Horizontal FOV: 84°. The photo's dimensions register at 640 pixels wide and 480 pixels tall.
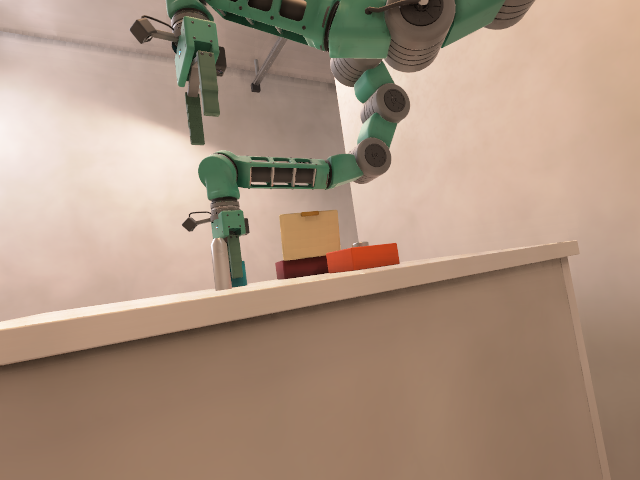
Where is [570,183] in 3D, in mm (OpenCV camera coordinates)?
(735, -166, 1041)

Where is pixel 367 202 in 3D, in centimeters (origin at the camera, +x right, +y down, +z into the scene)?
(25.4, -20.0, 189.6)

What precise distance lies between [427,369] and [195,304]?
358 mm

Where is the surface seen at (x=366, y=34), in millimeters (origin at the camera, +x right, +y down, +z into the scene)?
(69, -305, 528)

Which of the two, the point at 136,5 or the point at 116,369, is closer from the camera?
the point at 116,369

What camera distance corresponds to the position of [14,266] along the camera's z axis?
2.085 metres

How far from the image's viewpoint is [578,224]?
1.032 m

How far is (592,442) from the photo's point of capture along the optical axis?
2.327ft

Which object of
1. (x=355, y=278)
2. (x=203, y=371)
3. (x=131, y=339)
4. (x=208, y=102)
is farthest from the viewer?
(x=208, y=102)

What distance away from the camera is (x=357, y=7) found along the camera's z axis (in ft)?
1.727

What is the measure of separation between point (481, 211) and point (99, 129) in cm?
243.6

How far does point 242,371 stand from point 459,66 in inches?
54.10

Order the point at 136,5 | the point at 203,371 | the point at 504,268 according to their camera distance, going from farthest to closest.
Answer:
the point at 136,5
the point at 504,268
the point at 203,371

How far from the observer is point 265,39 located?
2629 mm

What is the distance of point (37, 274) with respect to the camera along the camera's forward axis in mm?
2131

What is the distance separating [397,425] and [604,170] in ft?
3.054

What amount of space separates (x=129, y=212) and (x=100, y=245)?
27.9 centimetres

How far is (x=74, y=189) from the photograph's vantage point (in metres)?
2.280

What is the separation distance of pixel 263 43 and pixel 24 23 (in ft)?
4.855

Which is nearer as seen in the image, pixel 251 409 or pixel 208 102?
pixel 251 409

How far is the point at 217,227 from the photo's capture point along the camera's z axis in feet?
2.551

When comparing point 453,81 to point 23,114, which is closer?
point 453,81

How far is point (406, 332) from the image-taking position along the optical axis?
52.5 cm
